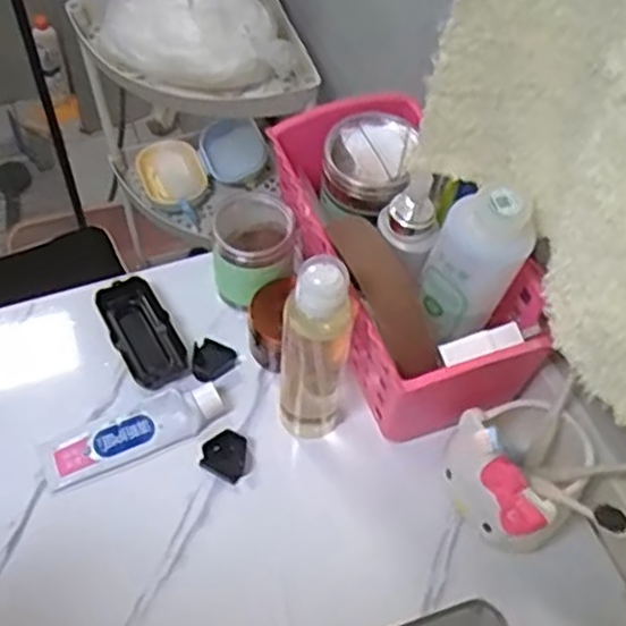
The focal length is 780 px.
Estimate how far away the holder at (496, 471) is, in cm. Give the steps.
Edges: (522, 398), (521, 553)
Actual span ≈ 11.7 cm
Apparent span = √((522 - 521)² + (553 - 398)²) = 155 px
Depth = focal length · actual span / apparent span = 780 · 11.7 / 155 = 58.9 cm
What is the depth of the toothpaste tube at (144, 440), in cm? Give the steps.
Edges: (44, 472), (221, 395)
Actual span ≈ 16.2 cm
Apparent span = √((221 - 44)² + (472 - 395)²) = 193 px
Depth = focal length · actual span / apparent span = 780 · 16.2 / 193 = 65.5 cm
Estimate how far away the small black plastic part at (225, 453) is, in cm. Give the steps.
Edges: (230, 429), (230, 484)
Actual span ≈ 4.5 cm
Apparent span = 484 - 429 = 55 px
Depth = focal length · actual span / apparent span = 780 · 4.5 / 55 = 63.8 cm
